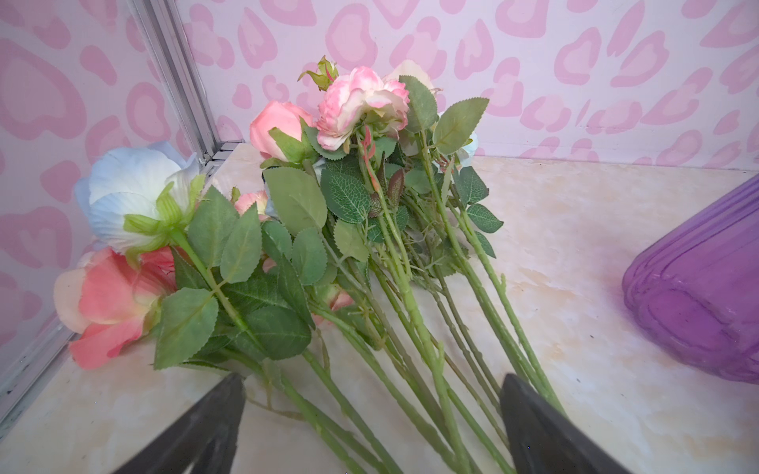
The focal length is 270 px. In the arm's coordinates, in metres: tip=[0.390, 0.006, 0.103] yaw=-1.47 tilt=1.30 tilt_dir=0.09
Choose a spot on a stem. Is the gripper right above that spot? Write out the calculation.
Stem: at (346, 407)
Where the gripper would land: (364, 447)
Gap right in the image ≈ -0.011 m
Gap up in the image ≈ 0.017 m
Image right, in the arm's axes = (cos(yaw), sin(yaw)) = (cos(-1.47), sin(-1.47)) = (0.101, -0.995)
Image up, in the arm's axes = (-sin(yaw), cos(yaw)) = (0.995, 0.101)
Move = gap right * image right + gap up * image up = -0.011 * (0.101, -0.995) + 0.017 * (0.995, 0.101) = (0.016, 0.013) m
New position = tip + move = (0.390, 0.006) + (0.016, 0.013) = (0.406, 0.019) m
Length of the move = sqrt(0.016^2 + 0.013^2) = 0.021 m
Lined up (within 0.02 m)? 0.021 >= 0.02, so no
